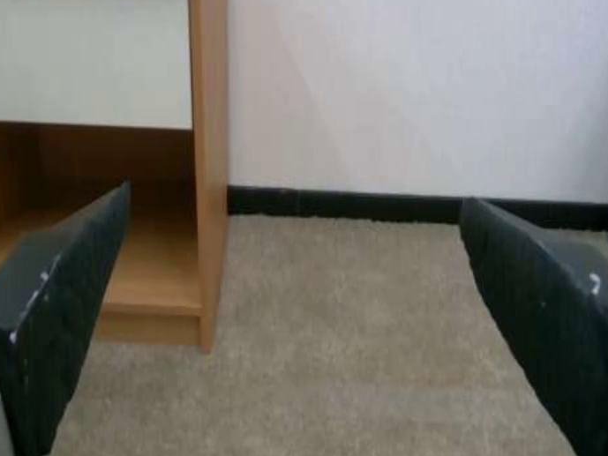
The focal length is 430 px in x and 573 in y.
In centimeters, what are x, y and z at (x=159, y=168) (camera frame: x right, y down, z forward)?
(-29.6, -9.1, 84.9)

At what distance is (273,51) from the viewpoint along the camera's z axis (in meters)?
0.78

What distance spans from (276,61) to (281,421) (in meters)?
0.47

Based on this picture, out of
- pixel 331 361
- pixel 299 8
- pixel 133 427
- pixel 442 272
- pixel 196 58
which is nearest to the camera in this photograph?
pixel 196 58

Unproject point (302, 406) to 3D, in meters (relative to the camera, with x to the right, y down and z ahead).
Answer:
(-0.004, 0.182, 0.594)

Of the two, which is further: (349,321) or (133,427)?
(349,321)

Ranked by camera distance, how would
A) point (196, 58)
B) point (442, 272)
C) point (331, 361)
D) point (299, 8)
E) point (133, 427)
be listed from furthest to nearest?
point (442, 272), point (299, 8), point (331, 361), point (133, 427), point (196, 58)

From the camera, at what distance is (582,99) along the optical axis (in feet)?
2.80

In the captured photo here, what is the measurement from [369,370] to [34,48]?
0.54m

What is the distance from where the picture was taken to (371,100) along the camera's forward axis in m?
0.83

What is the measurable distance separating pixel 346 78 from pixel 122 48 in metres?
0.46

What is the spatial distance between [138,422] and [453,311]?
0.52 m

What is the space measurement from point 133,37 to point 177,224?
0.34m

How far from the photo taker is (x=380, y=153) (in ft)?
2.91

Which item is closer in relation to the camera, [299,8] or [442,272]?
[299,8]

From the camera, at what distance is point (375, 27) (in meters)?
0.77

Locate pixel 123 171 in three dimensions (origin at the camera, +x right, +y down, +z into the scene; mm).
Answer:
(-371, -87, 846)

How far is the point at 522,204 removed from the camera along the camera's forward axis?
37.48 inches

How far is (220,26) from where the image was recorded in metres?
0.63

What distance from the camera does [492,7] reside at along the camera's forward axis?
0.77 m

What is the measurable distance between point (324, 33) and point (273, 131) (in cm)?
17.4

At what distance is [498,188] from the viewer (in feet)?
3.07

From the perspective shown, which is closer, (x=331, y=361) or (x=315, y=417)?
(x=315, y=417)
